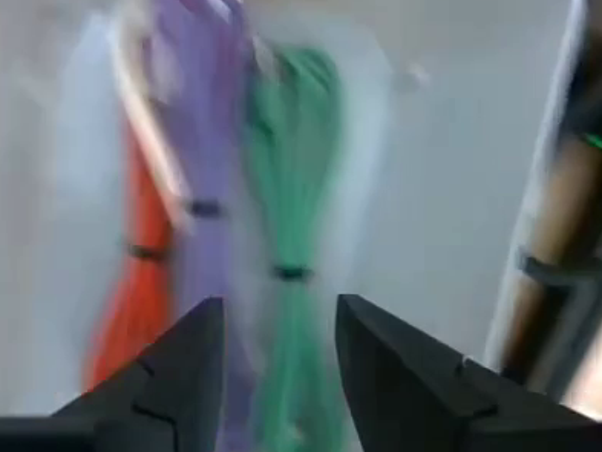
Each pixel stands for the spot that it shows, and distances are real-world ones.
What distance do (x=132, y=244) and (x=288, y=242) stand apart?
0.187ft

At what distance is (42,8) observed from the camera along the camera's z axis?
16.2 cm

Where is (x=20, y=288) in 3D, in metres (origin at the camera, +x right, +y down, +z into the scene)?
(-0.105, 0.024, 0.172)

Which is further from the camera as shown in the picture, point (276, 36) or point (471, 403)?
point (276, 36)

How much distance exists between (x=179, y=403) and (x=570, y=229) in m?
0.222

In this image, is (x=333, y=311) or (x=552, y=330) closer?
(x=333, y=311)

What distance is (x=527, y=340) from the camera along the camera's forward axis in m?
0.237

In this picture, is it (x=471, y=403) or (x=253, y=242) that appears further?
(x=253, y=242)

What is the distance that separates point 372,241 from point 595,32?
0.108 m

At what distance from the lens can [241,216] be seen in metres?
0.180

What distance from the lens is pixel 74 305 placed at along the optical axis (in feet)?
0.578

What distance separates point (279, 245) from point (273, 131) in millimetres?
42

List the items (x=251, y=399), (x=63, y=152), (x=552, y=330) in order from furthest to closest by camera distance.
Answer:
(x=552, y=330) > (x=251, y=399) > (x=63, y=152)

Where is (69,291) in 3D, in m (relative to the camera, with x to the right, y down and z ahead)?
(-0.087, 0.025, 0.175)

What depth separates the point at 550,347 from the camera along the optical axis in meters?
0.230

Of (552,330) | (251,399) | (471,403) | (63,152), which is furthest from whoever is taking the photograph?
(552,330)

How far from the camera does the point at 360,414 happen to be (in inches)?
3.60

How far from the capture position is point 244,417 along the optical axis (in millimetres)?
191

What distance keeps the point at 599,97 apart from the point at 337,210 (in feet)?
0.336

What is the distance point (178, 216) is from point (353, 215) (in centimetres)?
7.1

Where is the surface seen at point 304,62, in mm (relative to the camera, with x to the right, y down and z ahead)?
(0, -59, 181)

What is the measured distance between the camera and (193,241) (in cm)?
16.6

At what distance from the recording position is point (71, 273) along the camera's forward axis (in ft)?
0.572
